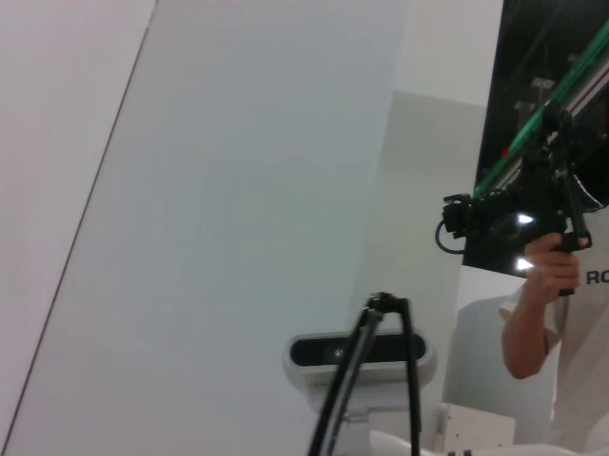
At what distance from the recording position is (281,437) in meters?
0.751

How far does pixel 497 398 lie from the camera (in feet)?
8.036

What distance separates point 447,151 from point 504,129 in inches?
158.63

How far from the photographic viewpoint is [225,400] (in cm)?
75.9

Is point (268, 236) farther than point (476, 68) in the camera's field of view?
No

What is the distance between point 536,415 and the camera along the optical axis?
217.4 cm

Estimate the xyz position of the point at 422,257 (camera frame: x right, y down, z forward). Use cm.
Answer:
(42.3, 9.3, 196.5)

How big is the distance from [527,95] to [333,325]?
5.391 meters

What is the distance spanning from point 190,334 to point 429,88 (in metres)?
1.741

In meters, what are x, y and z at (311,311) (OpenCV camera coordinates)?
(0.019, 0.112, 0.800)

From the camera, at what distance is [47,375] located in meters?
0.752

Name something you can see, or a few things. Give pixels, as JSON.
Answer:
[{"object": "person", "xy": [542, 314]}]

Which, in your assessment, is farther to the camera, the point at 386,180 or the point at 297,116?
the point at 386,180

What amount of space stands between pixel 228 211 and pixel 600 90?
154.94 inches

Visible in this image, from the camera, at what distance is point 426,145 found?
2.162m

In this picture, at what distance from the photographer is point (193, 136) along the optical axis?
34.18 inches

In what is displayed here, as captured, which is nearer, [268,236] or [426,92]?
[268,236]

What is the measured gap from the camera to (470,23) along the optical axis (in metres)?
2.262
